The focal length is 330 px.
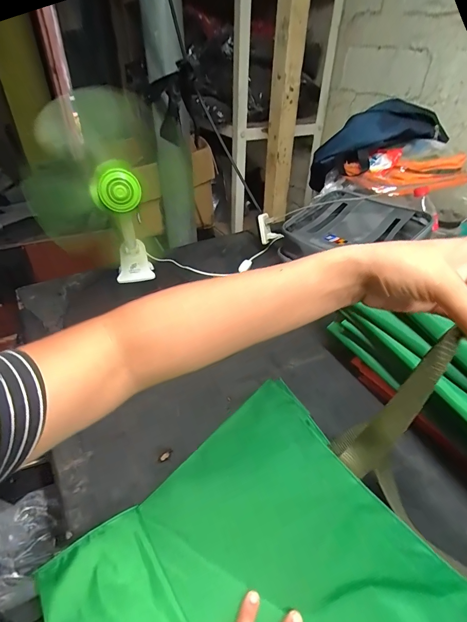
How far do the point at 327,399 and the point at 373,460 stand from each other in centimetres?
29.0

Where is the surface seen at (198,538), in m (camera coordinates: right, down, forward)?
(-0.040, 0.257, 0.371)

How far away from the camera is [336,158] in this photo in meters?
0.876

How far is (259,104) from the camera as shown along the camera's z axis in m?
1.208

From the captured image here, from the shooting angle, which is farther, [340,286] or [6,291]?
[6,291]

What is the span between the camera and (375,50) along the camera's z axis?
45.20 inches

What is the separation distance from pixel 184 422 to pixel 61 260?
3.858ft

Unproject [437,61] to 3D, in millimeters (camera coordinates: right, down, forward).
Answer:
(629, -770, 1015)

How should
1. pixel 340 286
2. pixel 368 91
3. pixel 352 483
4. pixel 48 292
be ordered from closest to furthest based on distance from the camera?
pixel 340 286 < pixel 352 483 < pixel 48 292 < pixel 368 91

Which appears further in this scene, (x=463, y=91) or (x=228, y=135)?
(x=228, y=135)

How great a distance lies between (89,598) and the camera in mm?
334

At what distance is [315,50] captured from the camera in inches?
49.08

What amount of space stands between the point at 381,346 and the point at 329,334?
4.10 inches

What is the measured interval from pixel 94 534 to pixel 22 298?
22.53 inches

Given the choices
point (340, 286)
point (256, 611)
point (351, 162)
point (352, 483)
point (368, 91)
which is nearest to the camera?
point (340, 286)

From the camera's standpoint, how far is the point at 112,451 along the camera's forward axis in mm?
470

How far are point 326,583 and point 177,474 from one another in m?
0.183

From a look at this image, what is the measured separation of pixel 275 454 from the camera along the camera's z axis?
0.339 meters

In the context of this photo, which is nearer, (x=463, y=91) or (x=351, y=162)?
(x=351, y=162)

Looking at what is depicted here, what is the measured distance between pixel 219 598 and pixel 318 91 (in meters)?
1.591

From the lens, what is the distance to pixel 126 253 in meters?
0.755

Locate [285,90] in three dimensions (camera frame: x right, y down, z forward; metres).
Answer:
(0.160, -0.677, 1.011)

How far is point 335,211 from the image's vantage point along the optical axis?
806 mm
